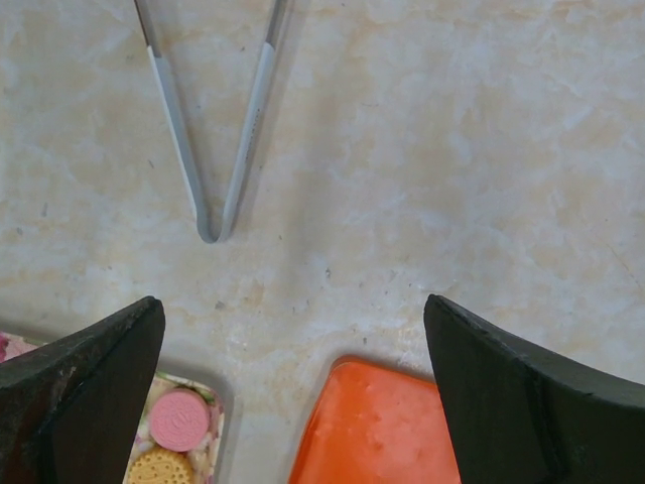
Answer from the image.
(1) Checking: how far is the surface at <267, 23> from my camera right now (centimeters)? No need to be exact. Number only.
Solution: 33
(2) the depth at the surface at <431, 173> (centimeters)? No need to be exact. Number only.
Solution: 33
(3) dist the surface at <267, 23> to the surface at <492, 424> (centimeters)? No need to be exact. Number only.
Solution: 32
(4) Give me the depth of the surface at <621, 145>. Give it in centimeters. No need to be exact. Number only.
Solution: 33
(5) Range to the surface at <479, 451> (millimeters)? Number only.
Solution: 105
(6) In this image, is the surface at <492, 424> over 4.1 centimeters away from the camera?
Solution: yes
